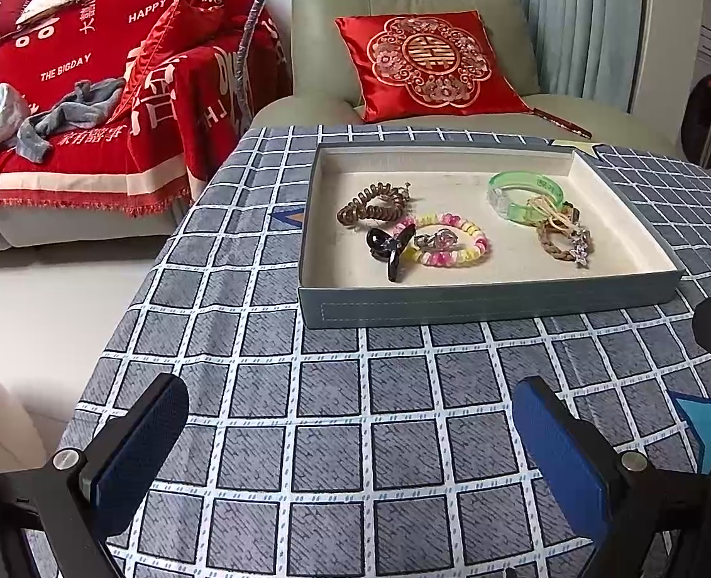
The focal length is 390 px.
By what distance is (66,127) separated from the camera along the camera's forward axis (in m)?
0.858

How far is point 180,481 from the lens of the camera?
6.64 inches

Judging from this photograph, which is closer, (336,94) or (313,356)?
(313,356)

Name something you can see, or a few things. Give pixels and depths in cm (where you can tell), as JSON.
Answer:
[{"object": "red cushion", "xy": [425, 65], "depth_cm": 80.0}, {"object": "grey tray", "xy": [481, 302], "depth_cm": 22.7}, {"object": "red-covered sofa", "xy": [77, 50], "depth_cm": 105.8}, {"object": "green bangle", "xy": [525, 195]}, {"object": "brown coil hair tie", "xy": [372, 205]}]

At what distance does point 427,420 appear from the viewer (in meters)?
0.194

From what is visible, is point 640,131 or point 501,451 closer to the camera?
point 501,451

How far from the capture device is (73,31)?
3.319ft

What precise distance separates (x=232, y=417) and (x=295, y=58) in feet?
3.600

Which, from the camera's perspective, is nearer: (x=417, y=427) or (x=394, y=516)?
(x=394, y=516)

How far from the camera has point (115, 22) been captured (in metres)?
1.031

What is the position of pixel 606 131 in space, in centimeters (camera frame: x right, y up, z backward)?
(58.1, 35.1, -70.3)

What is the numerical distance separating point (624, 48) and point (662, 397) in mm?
1092

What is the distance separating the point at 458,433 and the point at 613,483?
5.22 inches

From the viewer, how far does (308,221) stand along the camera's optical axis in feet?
0.898

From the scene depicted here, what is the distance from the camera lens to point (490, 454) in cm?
17.7

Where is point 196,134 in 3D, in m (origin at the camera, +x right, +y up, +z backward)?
(-0.357, 0.342, -0.767)

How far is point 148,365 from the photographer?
222 mm

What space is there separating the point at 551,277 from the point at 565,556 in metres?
0.195
